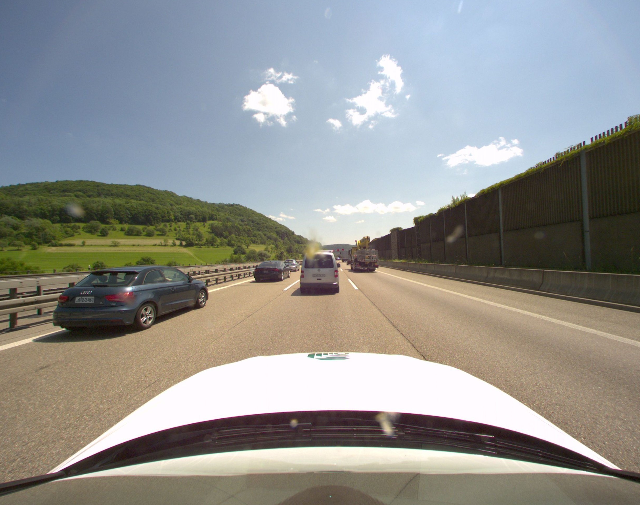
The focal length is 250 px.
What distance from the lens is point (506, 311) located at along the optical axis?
22.2ft

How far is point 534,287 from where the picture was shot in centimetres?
1004

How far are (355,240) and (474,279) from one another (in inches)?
763

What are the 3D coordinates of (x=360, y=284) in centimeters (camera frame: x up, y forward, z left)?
(-180, 1445, -232)

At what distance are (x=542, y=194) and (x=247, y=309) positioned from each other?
14.4 m

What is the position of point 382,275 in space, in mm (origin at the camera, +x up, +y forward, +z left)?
(-1924, 21619, -5394)

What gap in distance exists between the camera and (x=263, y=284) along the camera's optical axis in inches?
599

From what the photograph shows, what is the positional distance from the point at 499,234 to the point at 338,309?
13367 mm

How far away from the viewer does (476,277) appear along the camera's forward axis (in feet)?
46.6

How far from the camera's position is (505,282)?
1176 centimetres

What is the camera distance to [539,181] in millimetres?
12260

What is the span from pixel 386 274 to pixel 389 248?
24858 millimetres

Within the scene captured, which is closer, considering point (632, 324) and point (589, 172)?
point (632, 324)

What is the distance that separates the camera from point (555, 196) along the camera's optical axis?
1145cm

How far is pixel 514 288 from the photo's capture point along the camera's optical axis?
10.9m

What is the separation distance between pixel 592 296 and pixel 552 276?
5.88ft

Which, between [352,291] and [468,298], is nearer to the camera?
[468,298]

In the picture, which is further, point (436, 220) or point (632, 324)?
point (436, 220)

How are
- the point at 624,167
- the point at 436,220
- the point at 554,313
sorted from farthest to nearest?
the point at 436,220, the point at 624,167, the point at 554,313

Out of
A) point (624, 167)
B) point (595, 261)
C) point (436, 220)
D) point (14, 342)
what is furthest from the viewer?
point (436, 220)

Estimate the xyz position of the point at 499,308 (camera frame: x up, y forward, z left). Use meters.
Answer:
(-1.60, 7.23, -5.20)

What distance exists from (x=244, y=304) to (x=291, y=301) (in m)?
1.61

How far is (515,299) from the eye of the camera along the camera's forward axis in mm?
8400
